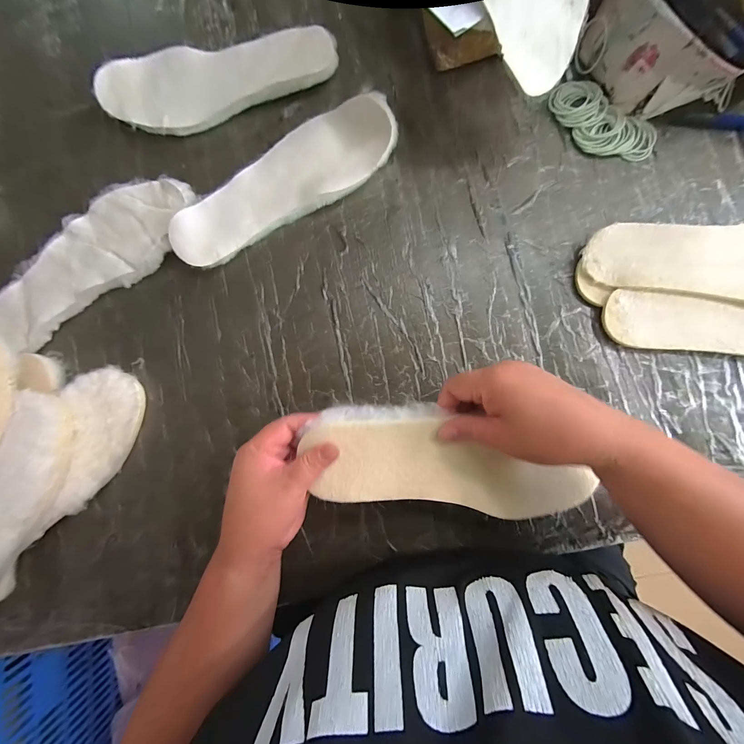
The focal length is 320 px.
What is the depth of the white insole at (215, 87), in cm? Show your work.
Edges: (98, 104), (337, 65)
Real span ≈ 28.2 cm
Apparent span = √((337 − 98)² + (104 − 65)²) = 242 px
Depth = focal length × real span / apparent span = 320 × 28.2 / 242 = 37.3 cm
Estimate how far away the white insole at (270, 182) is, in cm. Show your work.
Edges: (170, 244), (395, 119)
Real span ≈ 28.8 cm
Apparent span = √((395 − 170)² + (244 − 119)²) = 257 px
Depth = focal length × real span / apparent span = 320 × 28.8 / 257 = 35.9 cm
